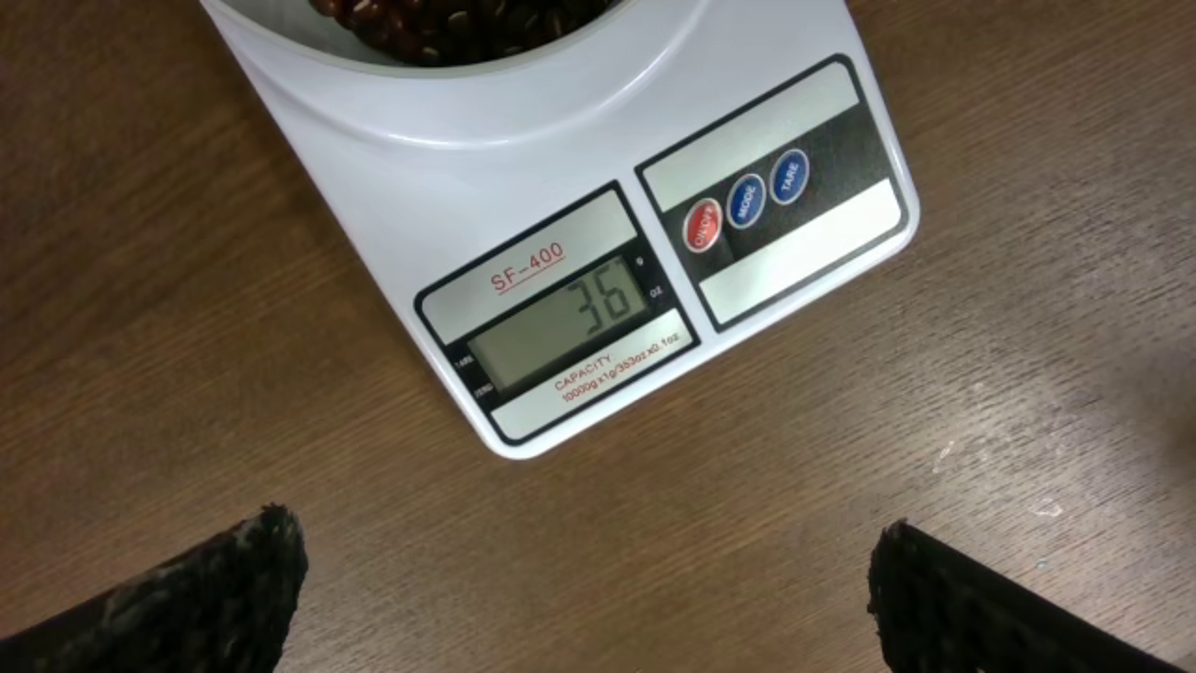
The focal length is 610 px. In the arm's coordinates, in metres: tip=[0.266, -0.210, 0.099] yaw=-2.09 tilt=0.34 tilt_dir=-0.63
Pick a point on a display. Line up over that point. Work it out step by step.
Display: at (595, 301)
Where the gripper would land: (584, 411)
Gap right in the image ≈ 0.002 m
Gap up in the image ≈ 0.035 m
Image right, in the arm's axes = (cos(yaw), sin(yaw)) = (cos(-2.09), sin(-2.09)) = (-0.496, -0.868)
Image up, in the arm's axes = (-sin(yaw), cos(yaw)) = (0.868, -0.496)
Move = gap right · image right + gap up · image up = 0.002 · (-0.496, -0.868) + 0.035 · (0.868, -0.496) = (0.029, -0.019) m
Target = tip + move = (0.266, -0.210) + (0.029, -0.019) = (0.295, -0.229) m
Distance to move = √(0.029² + (-0.019)²) = 0.035 m
Lined up before moving (within 0.02 m)? 0.035 ≥ 0.02, so no
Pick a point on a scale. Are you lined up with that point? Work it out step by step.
Scale: at (612, 193)
Where the gripper would land: (584, 411)
Gap right in the image ≈ 0.007 m
Gap up in the image ≈ 0.065 m
Image right, in the arm's axes = (cos(yaw), sin(yaw)) = (cos(-2.09), sin(-2.09)) = (-0.496, -0.868)
Image up, in the arm's axes = (-sin(yaw), cos(yaw)) = (0.868, -0.496)
Move = gap right · image right + gap up · image up = 0.007 · (-0.496, -0.868) + 0.065 · (0.868, -0.496) = (0.053, -0.038) m
Target = tip + move = (0.266, -0.210) + (0.053, -0.038) = (0.319, -0.248) m
Distance to move = √(0.053² + (-0.038)²) = 0.065 m
Lined up (within 0.02 m)? 0.065 ≥ 0.02, so no
